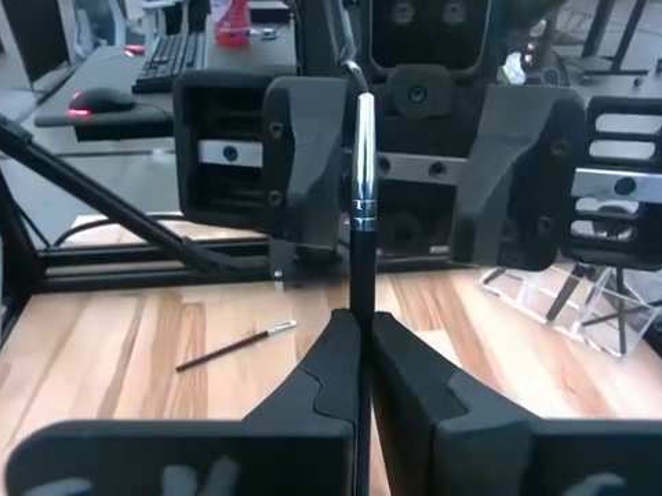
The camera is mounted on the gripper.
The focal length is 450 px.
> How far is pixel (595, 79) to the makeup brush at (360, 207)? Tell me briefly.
Roughly 469.3 cm.
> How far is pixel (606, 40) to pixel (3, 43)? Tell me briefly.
Roughly 546.3 cm.
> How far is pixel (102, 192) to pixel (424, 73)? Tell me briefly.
Roughly 42.3 cm.
